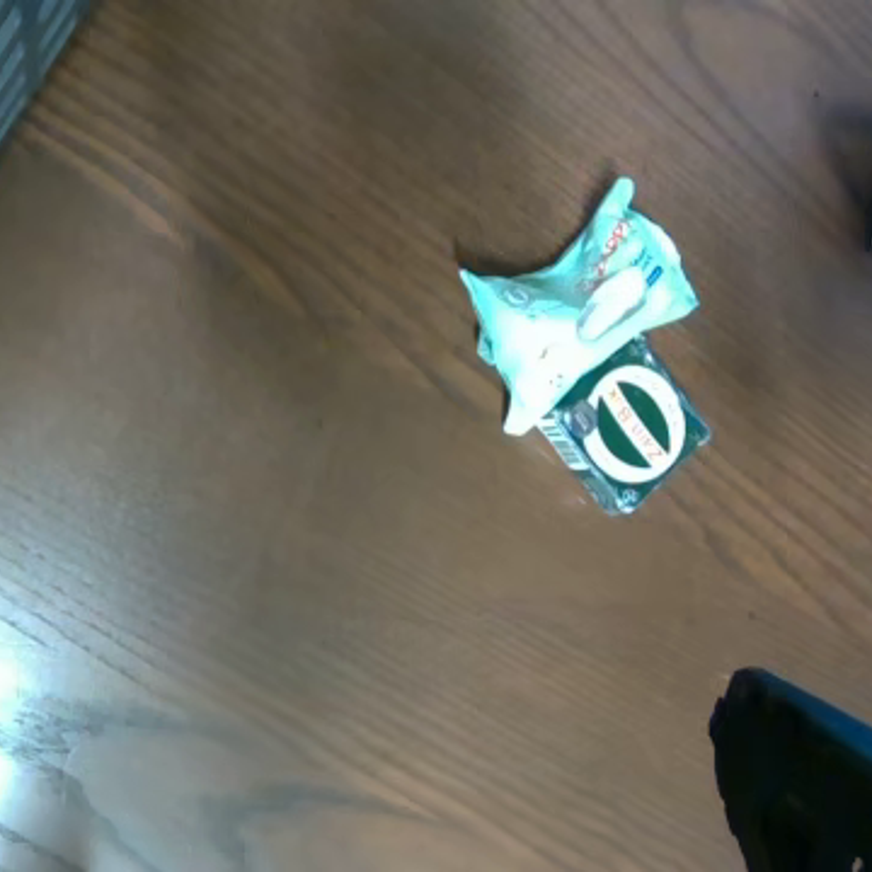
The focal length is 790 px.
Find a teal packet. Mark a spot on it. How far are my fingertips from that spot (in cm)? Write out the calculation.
Where the fingertips would meet: at (321, 716), depth: about 9.5 cm
Teal packet: at (626, 427), depth: about 37.7 cm
Ahead = object depth - fingertip depth = 37.7 - 9.5 = 28.2 cm
Right of the fingertips: about 14.3 cm
Down from the fingertips: about -3.9 cm
Total distance = sqrt(ahead^2 + right^2 + down^2) = sqrt(28.2^2 + 14.3^2 + (-3.9)^2) = 31.9 cm
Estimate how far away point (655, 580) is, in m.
0.406
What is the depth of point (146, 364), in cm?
34.5
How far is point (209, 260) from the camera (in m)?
0.352
